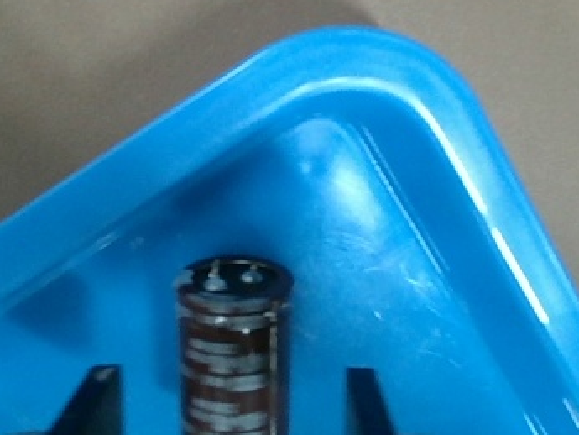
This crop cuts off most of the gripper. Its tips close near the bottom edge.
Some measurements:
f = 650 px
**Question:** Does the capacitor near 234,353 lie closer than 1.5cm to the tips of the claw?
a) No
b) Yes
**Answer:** a)

